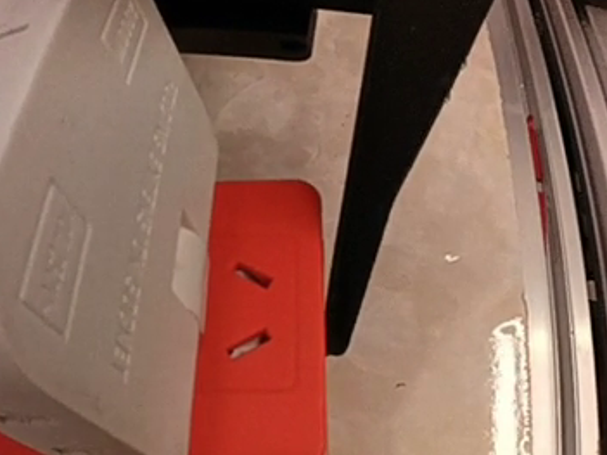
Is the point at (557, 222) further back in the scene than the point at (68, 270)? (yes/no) yes
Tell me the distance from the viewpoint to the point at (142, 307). 0.078 m
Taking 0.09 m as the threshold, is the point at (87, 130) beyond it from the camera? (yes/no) no
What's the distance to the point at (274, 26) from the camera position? 0.144 m
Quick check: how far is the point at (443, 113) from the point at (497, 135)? 0.026 m
